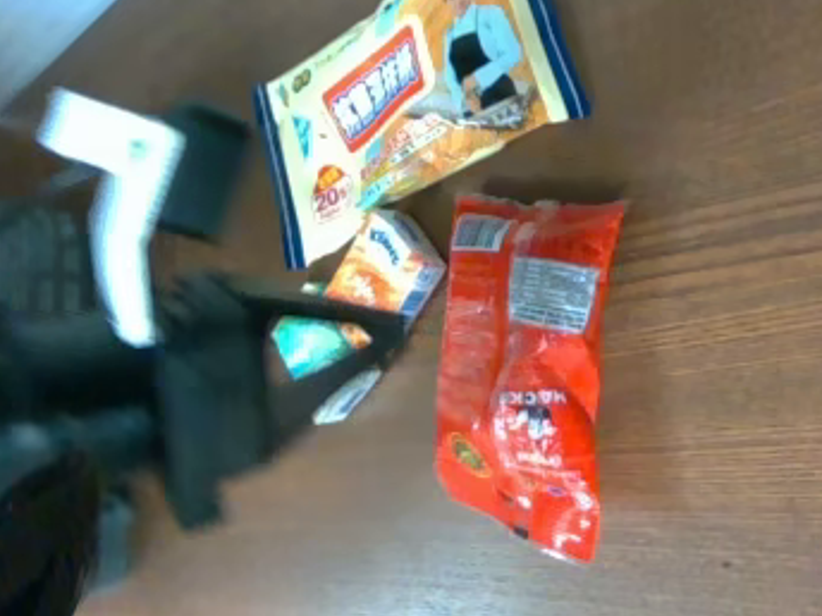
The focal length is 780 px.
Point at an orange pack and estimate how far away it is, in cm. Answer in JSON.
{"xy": [531, 251], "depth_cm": 36.6}
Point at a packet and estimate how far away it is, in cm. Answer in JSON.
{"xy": [448, 75], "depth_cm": 41.9}
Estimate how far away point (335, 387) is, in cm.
29.2
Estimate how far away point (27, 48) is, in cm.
88.0
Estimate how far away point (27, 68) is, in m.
0.921
